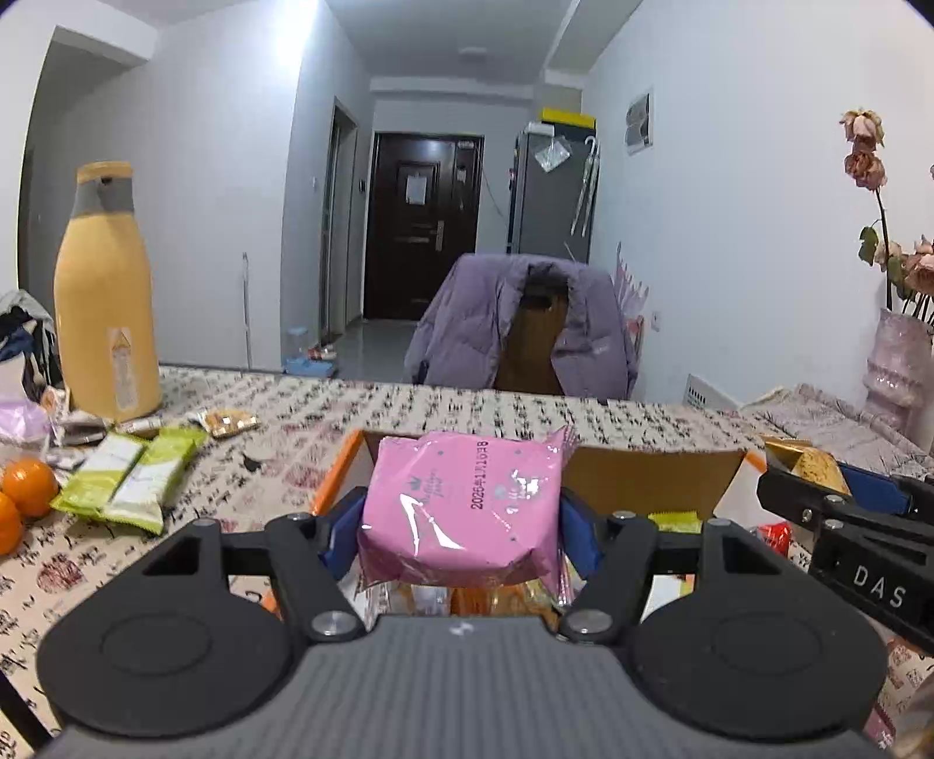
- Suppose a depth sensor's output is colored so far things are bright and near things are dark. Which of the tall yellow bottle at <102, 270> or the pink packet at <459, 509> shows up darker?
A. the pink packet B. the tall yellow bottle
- A. the pink packet
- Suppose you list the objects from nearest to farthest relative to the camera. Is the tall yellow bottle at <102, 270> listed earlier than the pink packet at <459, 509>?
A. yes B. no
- B. no
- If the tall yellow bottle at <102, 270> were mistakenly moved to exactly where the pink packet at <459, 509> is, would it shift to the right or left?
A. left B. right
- B. right
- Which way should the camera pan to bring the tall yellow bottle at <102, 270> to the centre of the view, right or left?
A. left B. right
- A. left
